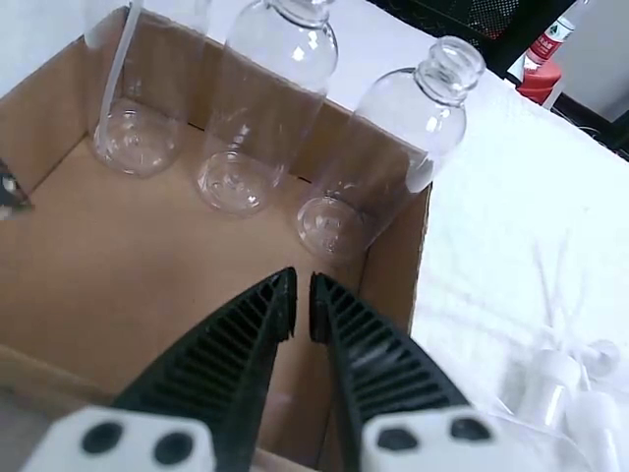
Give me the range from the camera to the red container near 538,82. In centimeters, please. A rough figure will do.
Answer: The camera is 179 cm from the red container near 538,82.
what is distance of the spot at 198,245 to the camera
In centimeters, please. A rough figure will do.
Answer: The camera is 22 cm from the spot at 198,245.
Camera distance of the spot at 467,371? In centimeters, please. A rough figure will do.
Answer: Looks like 23 cm.
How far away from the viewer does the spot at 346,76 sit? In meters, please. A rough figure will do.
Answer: Somewhere near 0.35 m.
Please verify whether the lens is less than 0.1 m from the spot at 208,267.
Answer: No.
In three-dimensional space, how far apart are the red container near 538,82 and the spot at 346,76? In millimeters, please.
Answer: Around 1739 mm.
